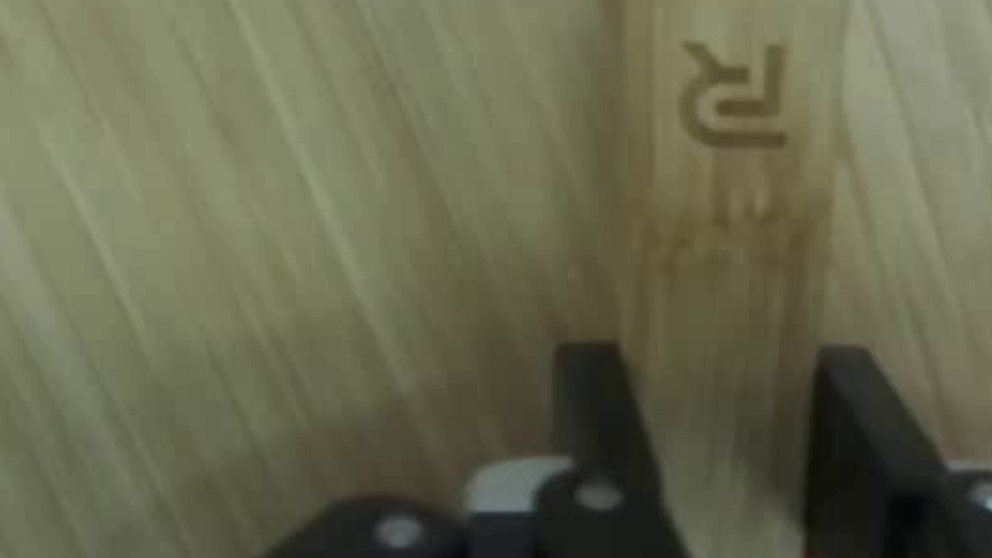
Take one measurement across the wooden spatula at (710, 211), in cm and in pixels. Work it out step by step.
Real size: about 2.3 cm
Opposite edges: (623, 204), (826, 222)
Size in pixels = sqrt((826 - 623)^2 + (222 - 204)^2) = 204 px
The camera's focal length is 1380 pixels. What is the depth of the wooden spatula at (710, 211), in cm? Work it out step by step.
Distance from the camera = focal length * real size / size in pixels = 1380 * 2.3 / 204 = 15.6 cm
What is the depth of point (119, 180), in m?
0.19
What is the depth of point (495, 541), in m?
0.13
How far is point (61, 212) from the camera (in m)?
0.19
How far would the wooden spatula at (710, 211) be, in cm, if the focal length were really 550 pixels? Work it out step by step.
Distance from the camera = focal length * real size / size in pixels = 550 * 2.3 / 204 = 6.2 cm
